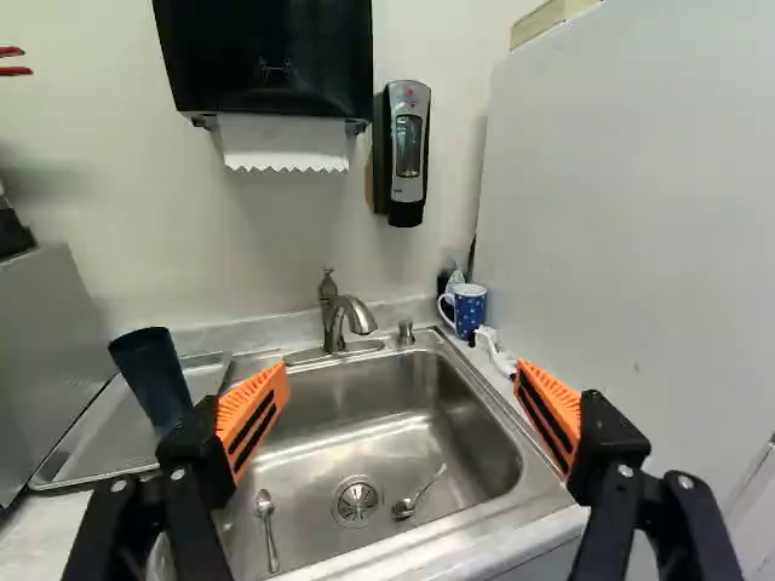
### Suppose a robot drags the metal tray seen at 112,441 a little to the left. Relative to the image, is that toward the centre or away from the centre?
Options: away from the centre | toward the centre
away from the centre

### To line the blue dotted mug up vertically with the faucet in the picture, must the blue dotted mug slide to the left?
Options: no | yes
yes

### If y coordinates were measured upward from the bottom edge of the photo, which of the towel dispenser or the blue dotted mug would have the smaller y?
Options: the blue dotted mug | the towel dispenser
the blue dotted mug

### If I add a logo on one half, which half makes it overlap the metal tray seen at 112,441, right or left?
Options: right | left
left

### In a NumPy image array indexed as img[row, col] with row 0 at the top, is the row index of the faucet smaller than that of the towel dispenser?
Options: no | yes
no

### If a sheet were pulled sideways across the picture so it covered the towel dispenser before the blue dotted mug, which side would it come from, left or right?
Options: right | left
left

